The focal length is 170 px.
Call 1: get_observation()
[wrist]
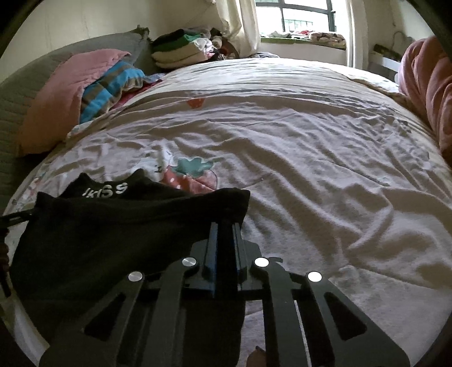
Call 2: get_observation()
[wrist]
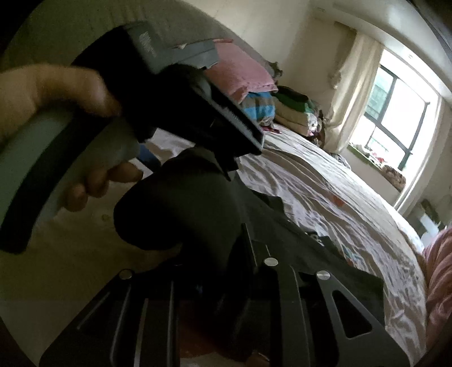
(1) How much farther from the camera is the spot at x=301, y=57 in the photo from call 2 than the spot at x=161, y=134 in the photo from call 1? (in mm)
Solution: 1649 mm
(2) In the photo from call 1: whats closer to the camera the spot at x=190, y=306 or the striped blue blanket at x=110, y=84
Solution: the spot at x=190, y=306
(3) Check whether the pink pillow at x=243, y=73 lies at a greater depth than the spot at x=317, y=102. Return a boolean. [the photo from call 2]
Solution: false
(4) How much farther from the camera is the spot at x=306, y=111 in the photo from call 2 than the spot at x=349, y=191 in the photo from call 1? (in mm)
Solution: 1305 mm
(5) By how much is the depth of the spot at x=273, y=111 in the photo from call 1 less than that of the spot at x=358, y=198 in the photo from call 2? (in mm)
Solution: 368 mm
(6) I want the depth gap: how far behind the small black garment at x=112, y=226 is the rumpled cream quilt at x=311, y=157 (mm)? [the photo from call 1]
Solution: 43 mm
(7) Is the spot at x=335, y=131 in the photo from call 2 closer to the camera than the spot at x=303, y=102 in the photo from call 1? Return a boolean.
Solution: false
